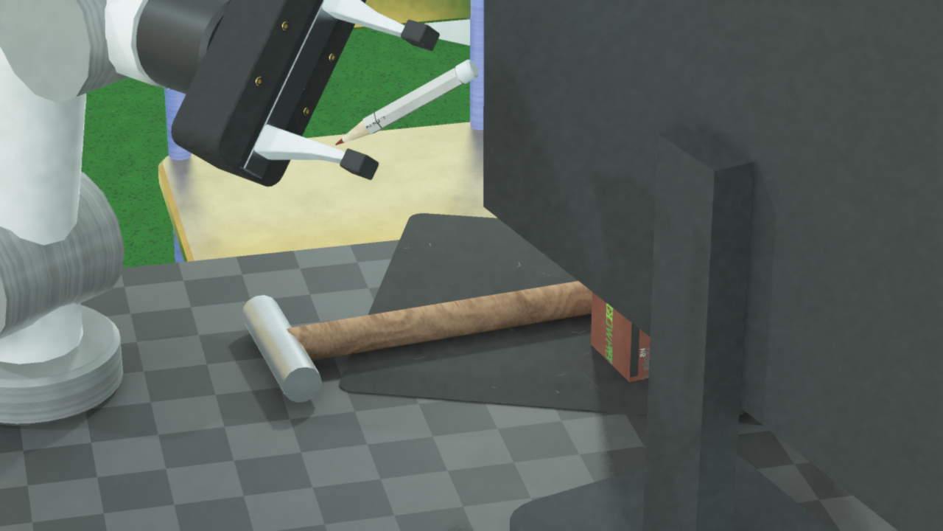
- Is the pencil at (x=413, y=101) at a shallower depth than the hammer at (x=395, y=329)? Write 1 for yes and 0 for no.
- 1
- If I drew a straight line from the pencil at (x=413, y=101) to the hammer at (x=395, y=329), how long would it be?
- 0.40 m.
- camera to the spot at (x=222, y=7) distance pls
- 1.31 m.
